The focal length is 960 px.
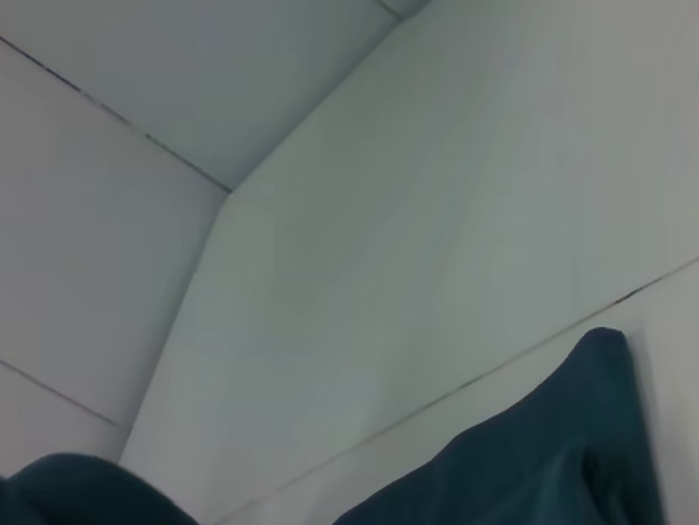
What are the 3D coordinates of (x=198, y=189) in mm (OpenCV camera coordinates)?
(-203, -99, 1295)

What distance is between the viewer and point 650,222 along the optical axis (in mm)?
487

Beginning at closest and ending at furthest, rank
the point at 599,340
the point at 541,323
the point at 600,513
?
the point at 600,513 < the point at 599,340 < the point at 541,323

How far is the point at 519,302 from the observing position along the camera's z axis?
54.6 cm

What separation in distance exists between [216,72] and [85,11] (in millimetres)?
168

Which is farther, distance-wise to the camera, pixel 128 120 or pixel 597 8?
pixel 128 120

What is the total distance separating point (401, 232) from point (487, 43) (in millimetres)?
193

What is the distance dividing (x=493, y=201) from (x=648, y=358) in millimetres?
230

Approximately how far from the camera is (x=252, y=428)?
2.529ft

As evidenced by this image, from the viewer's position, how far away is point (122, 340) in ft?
3.714

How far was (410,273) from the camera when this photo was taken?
2.250ft

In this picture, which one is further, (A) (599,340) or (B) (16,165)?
(B) (16,165)

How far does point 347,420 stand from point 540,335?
0.177 metres

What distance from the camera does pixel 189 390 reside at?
0.975 meters

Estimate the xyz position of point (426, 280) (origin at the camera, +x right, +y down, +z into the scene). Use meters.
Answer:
(0.053, 0.012, 0.661)

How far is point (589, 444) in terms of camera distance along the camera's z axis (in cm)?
41.7

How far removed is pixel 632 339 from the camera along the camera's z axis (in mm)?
446

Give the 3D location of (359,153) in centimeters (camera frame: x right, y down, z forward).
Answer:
(1.0, -10.6, 94.2)

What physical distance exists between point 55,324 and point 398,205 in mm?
497

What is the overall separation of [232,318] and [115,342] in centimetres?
20.5

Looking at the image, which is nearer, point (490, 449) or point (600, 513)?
point (600, 513)

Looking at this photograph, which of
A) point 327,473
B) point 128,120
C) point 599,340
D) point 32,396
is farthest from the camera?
point 128,120

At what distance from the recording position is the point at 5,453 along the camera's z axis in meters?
0.994
